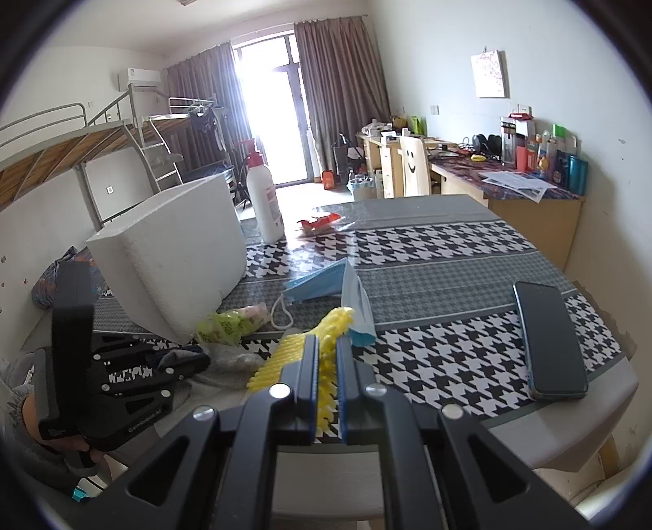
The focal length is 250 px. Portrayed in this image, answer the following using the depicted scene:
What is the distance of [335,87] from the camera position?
2847 millimetres

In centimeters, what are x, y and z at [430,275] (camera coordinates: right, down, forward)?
(13.7, -0.3, 31.2)

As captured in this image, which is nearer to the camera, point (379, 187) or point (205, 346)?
point (205, 346)

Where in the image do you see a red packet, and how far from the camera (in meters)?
(317, 222), 0.449 meters

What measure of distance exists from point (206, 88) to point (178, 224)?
4.110m

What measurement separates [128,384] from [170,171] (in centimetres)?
227.3

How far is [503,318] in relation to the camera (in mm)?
228

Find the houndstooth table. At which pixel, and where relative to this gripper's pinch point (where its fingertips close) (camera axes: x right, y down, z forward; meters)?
(427, 252), offset (0.153, -0.075, 0.229)

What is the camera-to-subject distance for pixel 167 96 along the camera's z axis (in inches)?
102.30

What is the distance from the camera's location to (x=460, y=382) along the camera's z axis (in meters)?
0.184

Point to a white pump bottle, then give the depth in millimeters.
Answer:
(263,204), 416 millimeters

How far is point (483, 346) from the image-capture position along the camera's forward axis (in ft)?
0.677

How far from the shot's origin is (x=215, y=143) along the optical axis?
3.206 meters

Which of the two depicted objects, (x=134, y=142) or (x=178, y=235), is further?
(x=134, y=142)

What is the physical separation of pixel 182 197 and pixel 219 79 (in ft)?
13.226

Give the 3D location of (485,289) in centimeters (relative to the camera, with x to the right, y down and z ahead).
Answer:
(20.0, 1.5, 27.0)

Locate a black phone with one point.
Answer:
(550,334)

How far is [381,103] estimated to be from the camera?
9.696ft

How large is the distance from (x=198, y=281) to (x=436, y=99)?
2.303m

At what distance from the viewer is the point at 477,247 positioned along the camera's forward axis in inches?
13.69

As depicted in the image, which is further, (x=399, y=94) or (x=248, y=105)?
(x=248, y=105)
